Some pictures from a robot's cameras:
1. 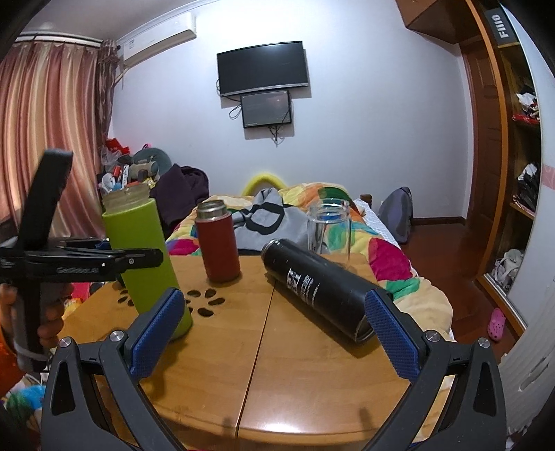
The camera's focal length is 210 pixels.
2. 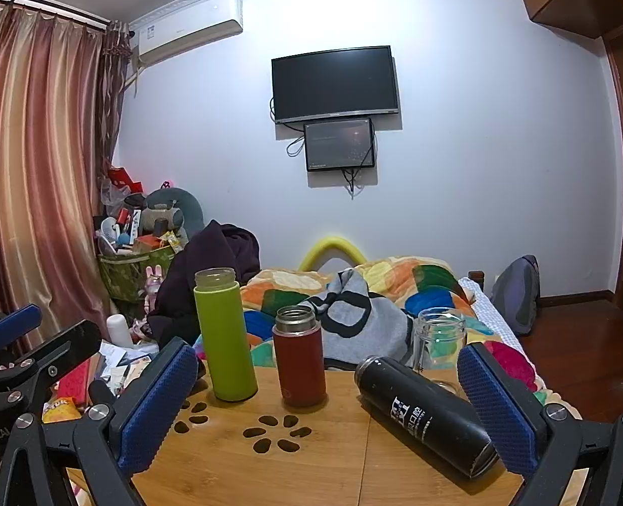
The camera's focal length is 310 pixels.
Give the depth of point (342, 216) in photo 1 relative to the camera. 11.7 inches.
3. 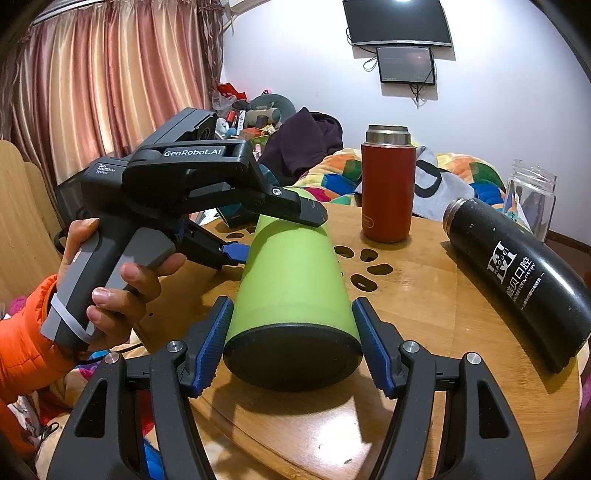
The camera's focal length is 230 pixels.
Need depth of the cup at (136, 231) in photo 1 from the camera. 6.9 inches.
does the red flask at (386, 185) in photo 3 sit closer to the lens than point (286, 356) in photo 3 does No.
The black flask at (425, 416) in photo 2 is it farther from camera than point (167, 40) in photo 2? No.
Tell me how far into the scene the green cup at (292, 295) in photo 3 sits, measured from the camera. 3.8 inches.
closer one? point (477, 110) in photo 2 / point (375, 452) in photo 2 Point (375, 452) in photo 2.
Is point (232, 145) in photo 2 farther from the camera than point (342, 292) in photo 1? Yes.
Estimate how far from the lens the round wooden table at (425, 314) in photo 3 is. 5.9 inches.
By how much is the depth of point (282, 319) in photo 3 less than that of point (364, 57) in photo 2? 59.3 inches.
